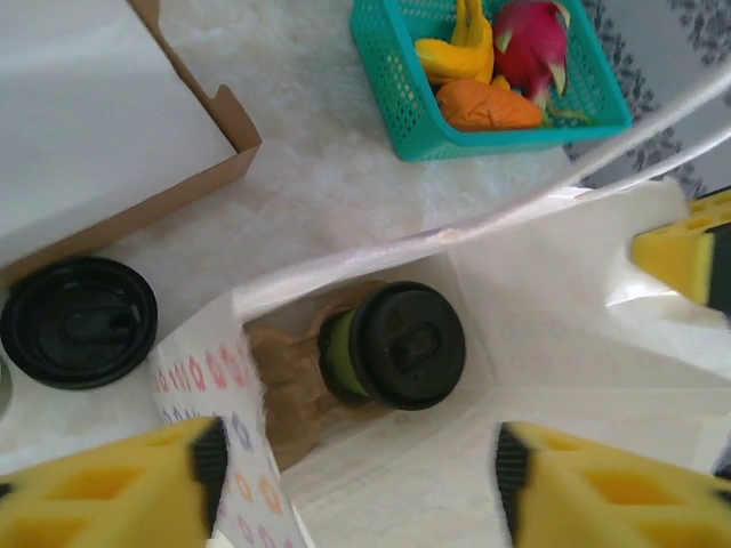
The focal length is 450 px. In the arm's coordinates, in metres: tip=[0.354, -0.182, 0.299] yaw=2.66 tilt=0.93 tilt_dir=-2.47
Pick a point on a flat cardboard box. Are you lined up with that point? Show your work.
Flat cardboard box: pixel (115, 127)
Where the gripper would land if lowered vertically: (177, 446)
Error right in the image ≈ -0.082 m
Error up in the image ≈ 0.238 m
Image right, in the arm's axes = (cos(yaw), sin(yaw)) = (cos(2.66), sin(2.66)) = (-0.886, 0.463)
Image up, in the arm's axes = (-sin(yaw), cos(yaw)) = (-0.463, -0.886)
Move = error right × image right + error up × image up = -0.082 × (-0.886, 0.463) + 0.238 × (-0.463, -0.886) = (-0.038, -0.249) m
Target = tip + move = (0.354, -0.182) + (-0.038, -0.249) = (0.316, -0.431) m
Length of the move = √((-0.038)² + (-0.249)²) = 0.252 m
Lined up (within 0.02 m)? 0.252 ≥ 0.02, so no
